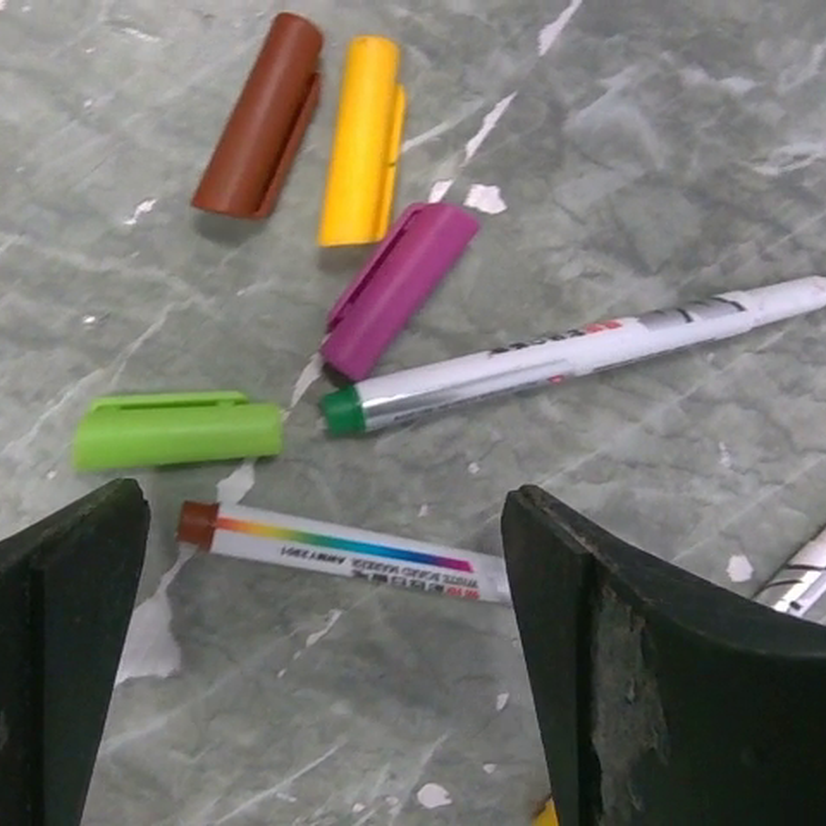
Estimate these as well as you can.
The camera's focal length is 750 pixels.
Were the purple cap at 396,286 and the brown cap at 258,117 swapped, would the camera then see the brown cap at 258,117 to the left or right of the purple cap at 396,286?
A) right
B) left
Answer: A) right
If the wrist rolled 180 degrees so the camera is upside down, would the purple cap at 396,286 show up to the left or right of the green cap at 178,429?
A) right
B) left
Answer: B) left
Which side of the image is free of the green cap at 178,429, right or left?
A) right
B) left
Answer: A) right
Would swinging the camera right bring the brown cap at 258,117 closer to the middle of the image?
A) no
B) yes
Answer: A) no
